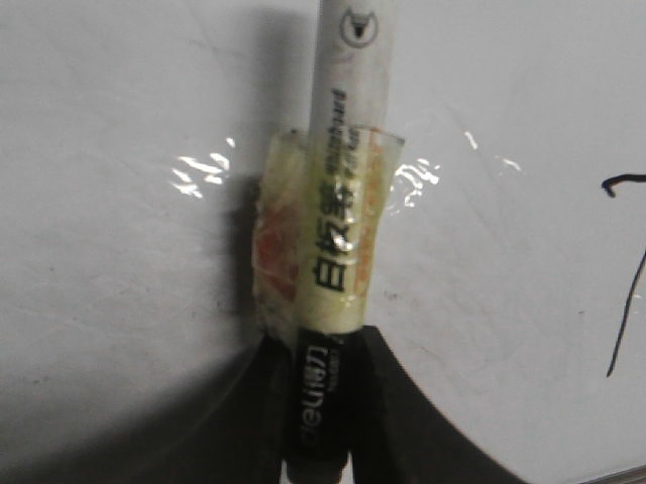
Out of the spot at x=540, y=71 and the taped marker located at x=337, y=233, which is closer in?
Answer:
taped marker located at x=337, y=233
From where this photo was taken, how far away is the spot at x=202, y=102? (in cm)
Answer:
11.4
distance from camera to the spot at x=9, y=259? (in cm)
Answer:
10.5
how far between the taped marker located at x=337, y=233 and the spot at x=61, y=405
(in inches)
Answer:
3.0
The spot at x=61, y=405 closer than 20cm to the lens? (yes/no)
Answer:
Yes.
